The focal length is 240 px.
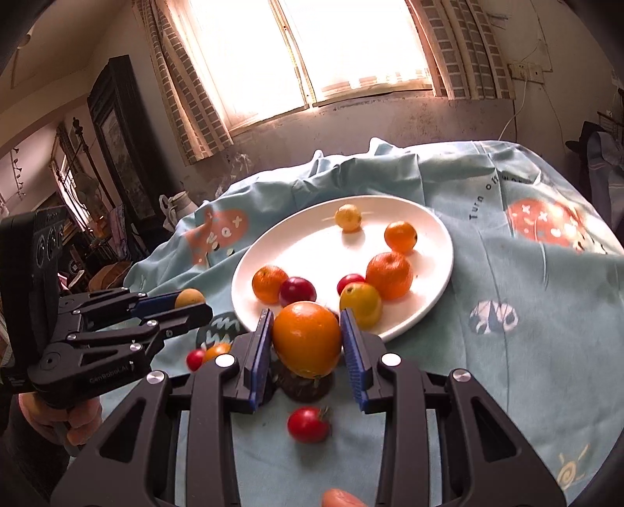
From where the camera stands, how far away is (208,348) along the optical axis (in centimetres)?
24.1

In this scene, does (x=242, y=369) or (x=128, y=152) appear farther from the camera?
(x=128, y=152)

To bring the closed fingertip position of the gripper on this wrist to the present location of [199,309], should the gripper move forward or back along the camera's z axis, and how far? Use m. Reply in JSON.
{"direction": "forward", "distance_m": 0.025}

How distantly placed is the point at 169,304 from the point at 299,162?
1.084m

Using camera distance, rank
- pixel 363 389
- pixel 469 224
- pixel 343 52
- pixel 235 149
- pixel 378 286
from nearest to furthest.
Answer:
pixel 363 389 → pixel 378 286 → pixel 469 224 → pixel 343 52 → pixel 235 149

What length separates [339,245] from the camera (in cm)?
31.9

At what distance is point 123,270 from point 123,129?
1034 millimetres

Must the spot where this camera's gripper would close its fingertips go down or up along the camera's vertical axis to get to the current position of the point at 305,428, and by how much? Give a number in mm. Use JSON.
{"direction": "down", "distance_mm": 85}

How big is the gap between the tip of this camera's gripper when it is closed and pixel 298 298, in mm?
98

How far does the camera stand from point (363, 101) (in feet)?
2.769

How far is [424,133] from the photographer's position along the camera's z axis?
84.5cm

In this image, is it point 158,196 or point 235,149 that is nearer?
point 235,149

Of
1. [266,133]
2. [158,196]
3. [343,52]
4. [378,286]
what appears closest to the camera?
[378,286]

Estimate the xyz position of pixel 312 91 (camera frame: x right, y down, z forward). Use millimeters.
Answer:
(13, -693, 849)

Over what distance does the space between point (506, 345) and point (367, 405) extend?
0.158 meters

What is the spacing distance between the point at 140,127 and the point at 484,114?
1.897 m

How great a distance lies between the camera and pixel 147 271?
0.395m

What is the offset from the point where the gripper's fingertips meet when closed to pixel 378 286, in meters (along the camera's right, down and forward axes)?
(0.061, -0.008, 0.077)

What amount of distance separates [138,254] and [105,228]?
2.928 ft

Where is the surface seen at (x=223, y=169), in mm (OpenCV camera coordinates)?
(-500, -500, 1283)

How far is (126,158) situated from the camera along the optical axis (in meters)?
1.184

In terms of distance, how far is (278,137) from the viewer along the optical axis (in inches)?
42.22

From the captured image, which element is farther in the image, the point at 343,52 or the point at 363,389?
the point at 343,52

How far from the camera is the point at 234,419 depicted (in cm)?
17.4

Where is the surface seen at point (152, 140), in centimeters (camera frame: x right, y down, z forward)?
(-104.8, -76.3, 122.4)

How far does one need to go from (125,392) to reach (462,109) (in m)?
1.278

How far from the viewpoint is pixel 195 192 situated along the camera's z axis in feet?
4.813
